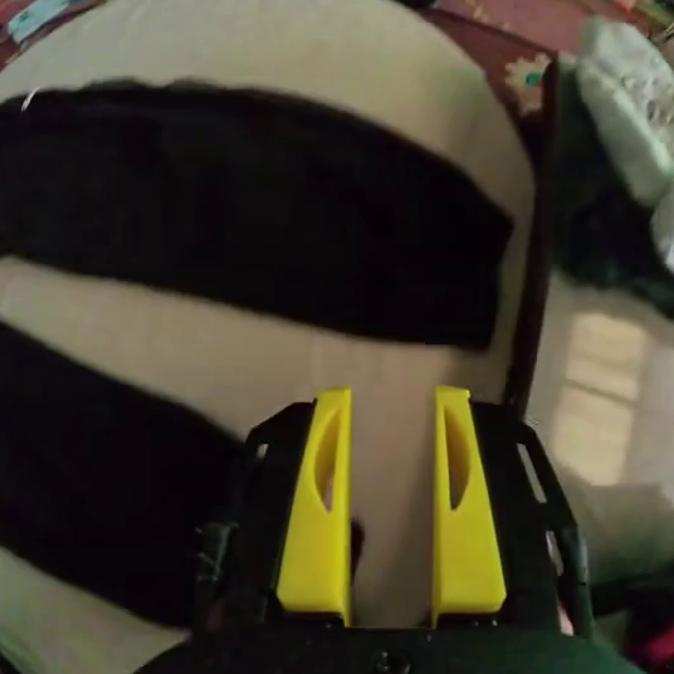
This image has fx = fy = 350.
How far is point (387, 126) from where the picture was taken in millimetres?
352 mm

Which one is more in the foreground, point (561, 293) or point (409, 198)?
Point (561, 293)

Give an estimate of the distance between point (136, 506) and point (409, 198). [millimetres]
384 mm

